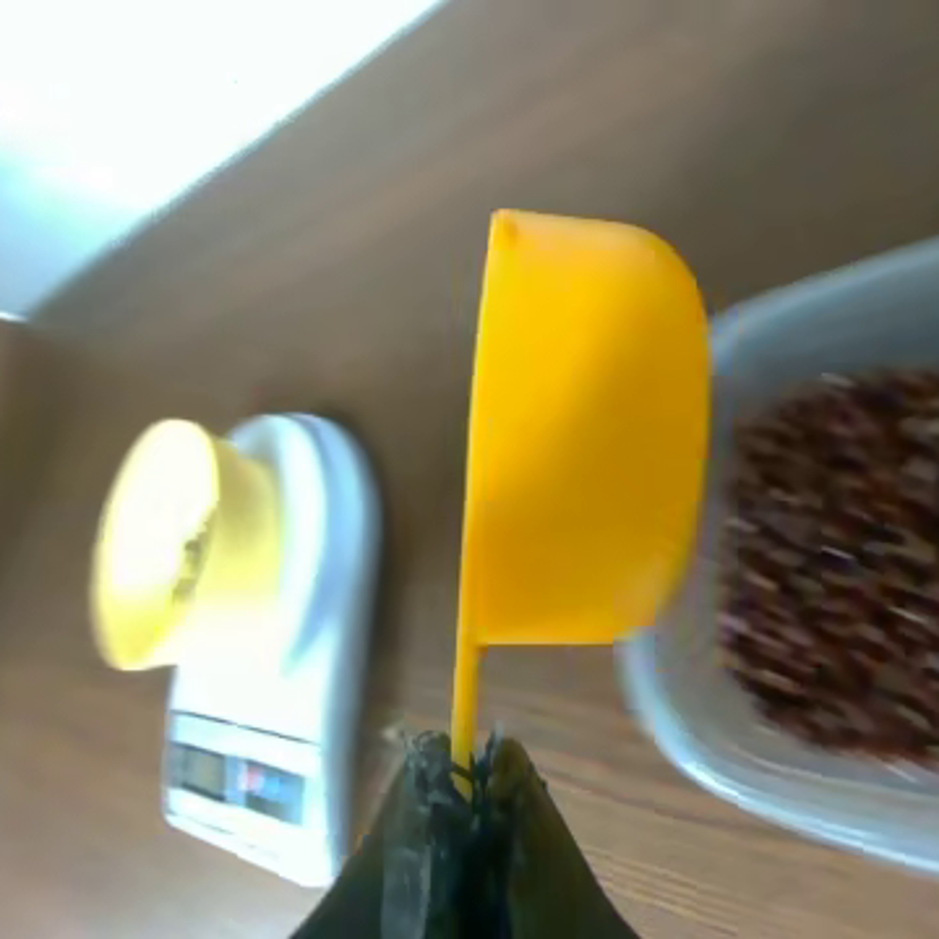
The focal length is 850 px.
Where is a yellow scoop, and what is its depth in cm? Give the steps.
Position in the image: (588, 389)
Edges: (468, 486), (697, 501)
Apparent span = √((697 − 468)² + (501 − 486)²) = 229 px
Real span ≈ 2.9 cm
Depth = focal length × real span / apparent span = 850 × 2.9 / 229 = 10.8 cm
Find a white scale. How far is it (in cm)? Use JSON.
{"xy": [264, 700], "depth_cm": 41.2}
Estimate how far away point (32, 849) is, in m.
0.651
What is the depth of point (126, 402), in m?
0.742
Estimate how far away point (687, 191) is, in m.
0.330
